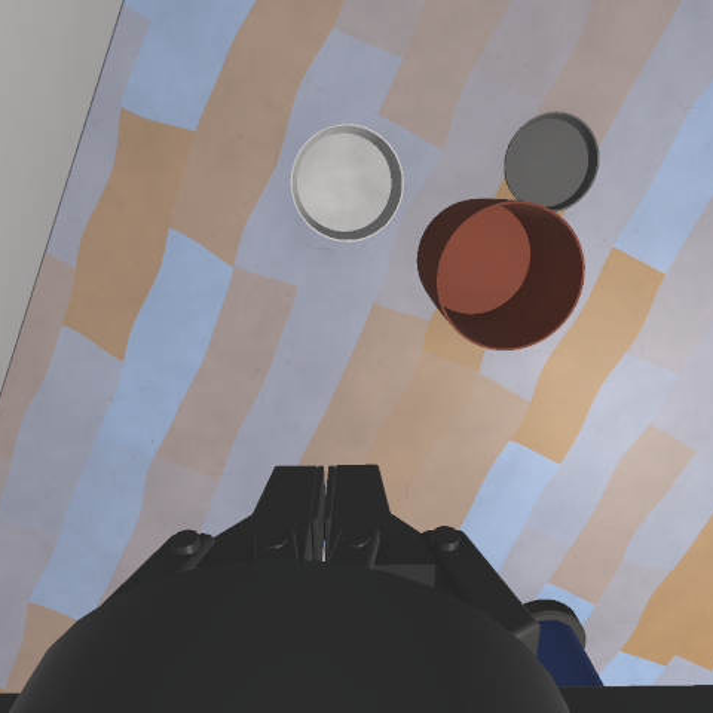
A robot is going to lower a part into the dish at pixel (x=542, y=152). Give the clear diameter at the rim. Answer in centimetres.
Approx. 8 cm
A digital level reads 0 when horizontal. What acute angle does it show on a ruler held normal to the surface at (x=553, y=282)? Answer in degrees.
Approx. 1°
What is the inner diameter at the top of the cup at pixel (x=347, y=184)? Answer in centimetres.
Approx. 8 cm
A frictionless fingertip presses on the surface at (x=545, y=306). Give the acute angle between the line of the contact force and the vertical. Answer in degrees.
Approx. 89°
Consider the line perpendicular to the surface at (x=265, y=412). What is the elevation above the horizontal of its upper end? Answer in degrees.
Approx. 90°
